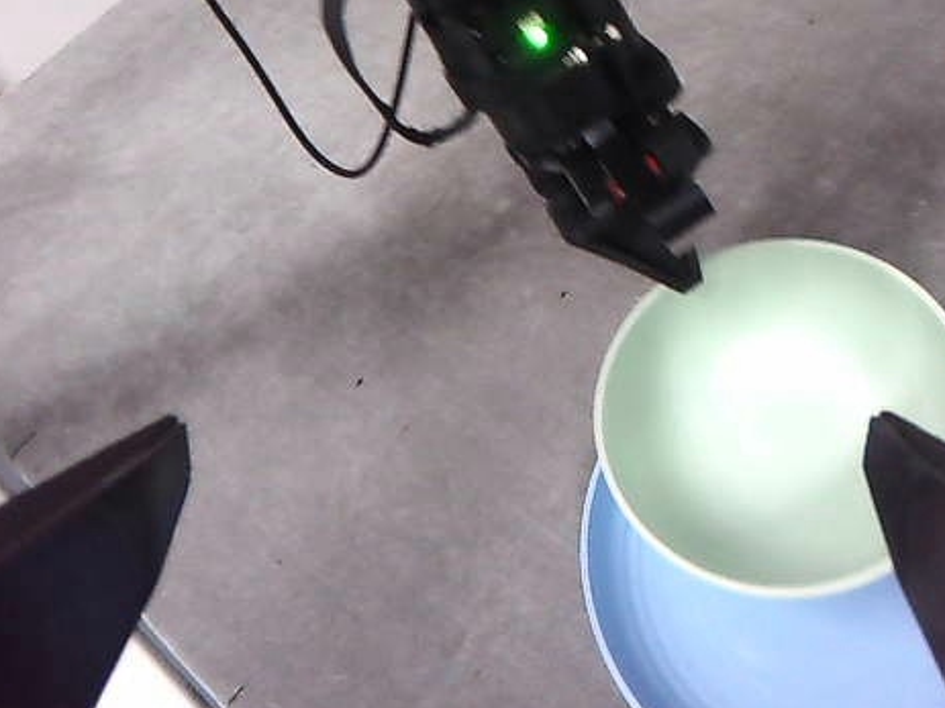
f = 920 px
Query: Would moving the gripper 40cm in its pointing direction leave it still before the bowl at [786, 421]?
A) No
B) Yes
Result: A)
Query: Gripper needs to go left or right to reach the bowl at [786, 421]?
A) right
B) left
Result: A)
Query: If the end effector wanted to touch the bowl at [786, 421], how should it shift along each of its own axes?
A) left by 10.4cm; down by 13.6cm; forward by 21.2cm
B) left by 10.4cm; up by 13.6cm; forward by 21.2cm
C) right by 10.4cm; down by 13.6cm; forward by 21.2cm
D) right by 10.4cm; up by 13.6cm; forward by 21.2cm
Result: C)
